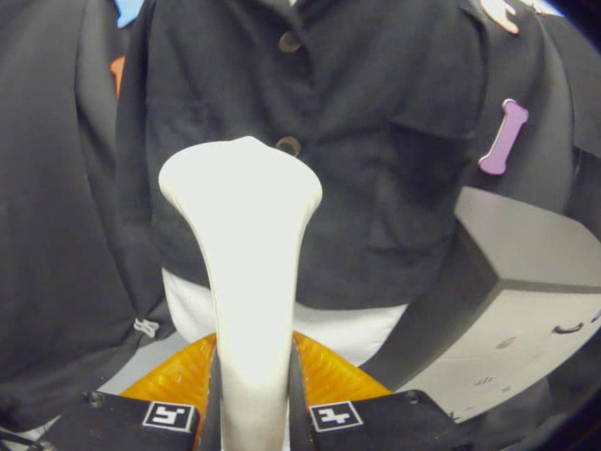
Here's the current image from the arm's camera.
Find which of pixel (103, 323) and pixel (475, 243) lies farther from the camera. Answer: As for pixel (103, 323) and pixel (475, 243), the farther away is pixel (103, 323).
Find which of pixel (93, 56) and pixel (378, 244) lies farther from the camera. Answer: As for pixel (93, 56) and pixel (378, 244), the farther away is pixel (93, 56).
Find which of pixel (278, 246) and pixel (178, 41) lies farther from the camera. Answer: As for pixel (278, 246) and pixel (178, 41), the farther away is pixel (178, 41).
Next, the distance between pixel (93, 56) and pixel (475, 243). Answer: The segment joining pixel (93, 56) and pixel (475, 243) has a length of 110.3 cm.
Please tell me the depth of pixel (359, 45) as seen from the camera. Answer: From the lens, pixel (359, 45) is about 20.7 cm away.
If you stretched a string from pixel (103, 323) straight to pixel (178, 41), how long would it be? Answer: The distance of pixel (103, 323) from pixel (178, 41) is about 131.9 cm.
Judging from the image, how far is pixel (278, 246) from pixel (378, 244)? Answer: Pixel (378, 244) lies at a distance from pixel (278, 246) of about 18.7 cm.
